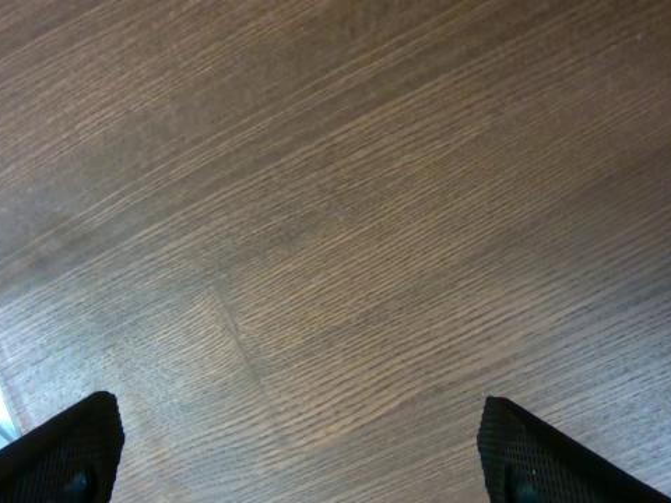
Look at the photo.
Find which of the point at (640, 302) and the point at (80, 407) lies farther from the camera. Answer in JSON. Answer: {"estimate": "point at (640, 302)"}
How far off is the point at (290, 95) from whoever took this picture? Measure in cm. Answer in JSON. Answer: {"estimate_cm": 23.7}
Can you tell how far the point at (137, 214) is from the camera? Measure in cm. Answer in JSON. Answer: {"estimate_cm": 24.0}
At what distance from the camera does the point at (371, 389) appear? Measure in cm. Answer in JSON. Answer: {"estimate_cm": 23.6}
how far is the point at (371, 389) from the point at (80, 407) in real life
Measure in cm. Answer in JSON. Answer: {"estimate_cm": 17.5}
